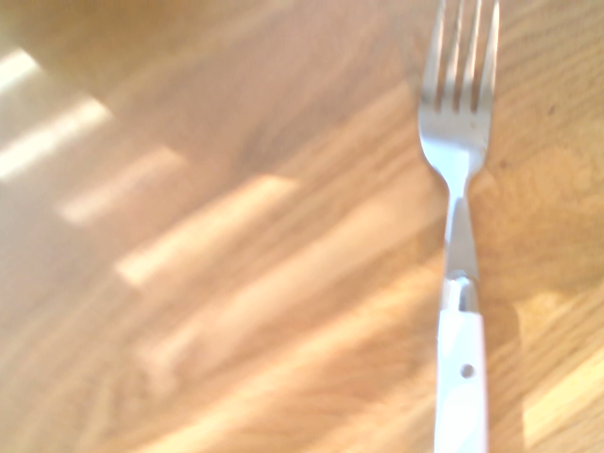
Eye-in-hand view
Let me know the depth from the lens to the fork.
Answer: 0.197 m.
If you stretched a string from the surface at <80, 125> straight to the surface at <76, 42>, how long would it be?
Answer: 0.030 m.
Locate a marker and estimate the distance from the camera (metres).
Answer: Not visible.
